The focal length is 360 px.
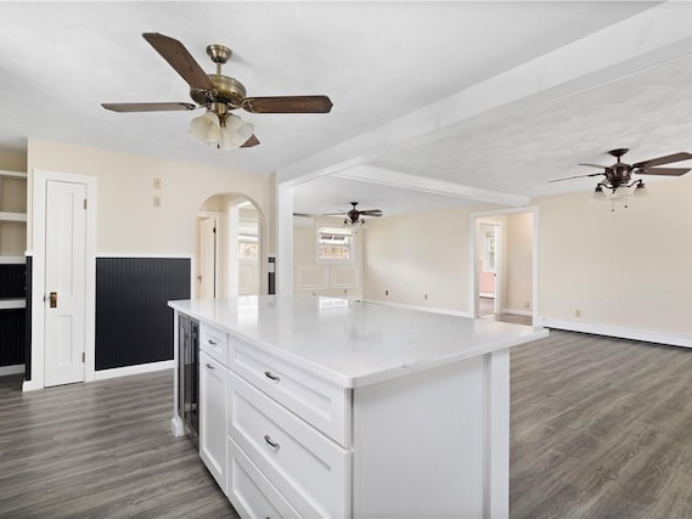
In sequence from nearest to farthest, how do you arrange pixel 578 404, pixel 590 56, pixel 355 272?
pixel 590 56 < pixel 578 404 < pixel 355 272

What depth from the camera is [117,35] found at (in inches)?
74.4

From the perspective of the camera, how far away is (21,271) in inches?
155

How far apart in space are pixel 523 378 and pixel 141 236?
4.25 metres

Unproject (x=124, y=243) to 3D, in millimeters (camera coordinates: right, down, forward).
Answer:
(-2338, -168, 3860)

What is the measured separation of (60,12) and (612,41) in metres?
2.66

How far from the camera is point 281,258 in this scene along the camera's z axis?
4.50 metres

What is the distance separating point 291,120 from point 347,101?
23.4 inches

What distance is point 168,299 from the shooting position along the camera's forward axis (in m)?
4.08

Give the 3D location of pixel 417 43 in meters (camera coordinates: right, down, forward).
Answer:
(0.38, -1.15, 1.92)

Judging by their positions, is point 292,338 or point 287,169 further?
point 287,169

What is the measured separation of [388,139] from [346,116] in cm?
40

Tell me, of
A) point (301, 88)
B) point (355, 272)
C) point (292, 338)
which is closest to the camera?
point (292, 338)

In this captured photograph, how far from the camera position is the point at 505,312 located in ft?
26.6

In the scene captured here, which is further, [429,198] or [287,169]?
[429,198]

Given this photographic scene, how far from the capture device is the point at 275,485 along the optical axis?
136 centimetres

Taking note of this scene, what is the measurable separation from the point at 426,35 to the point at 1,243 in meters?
4.57

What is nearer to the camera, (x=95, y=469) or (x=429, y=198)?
(x=95, y=469)

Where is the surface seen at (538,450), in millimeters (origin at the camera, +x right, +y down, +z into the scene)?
(1214, 1205, 2263)

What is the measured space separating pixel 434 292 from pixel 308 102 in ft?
22.3

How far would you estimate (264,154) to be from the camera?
154 inches

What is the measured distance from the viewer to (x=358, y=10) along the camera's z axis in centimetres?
169

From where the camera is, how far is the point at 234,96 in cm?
201
